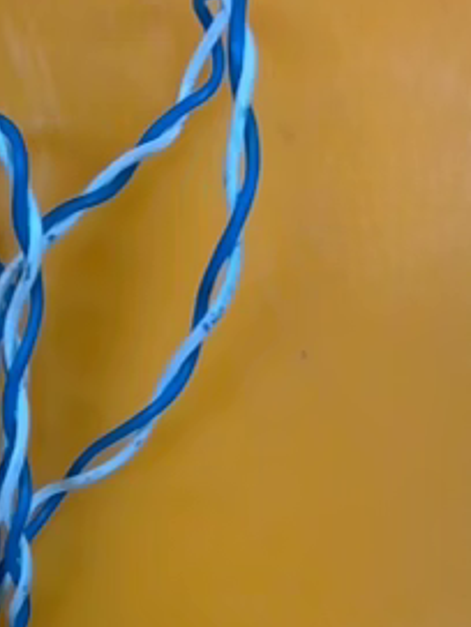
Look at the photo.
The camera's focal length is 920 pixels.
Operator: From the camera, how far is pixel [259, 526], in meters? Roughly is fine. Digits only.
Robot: 0.09
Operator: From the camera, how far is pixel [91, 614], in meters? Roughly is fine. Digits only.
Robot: 0.09
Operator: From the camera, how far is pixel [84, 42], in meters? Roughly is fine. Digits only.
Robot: 0.09
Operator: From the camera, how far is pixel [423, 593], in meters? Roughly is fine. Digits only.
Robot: 0.10
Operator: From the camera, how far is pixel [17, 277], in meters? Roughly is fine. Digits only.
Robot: 0.09
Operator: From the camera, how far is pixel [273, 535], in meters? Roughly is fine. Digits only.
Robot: 0.09
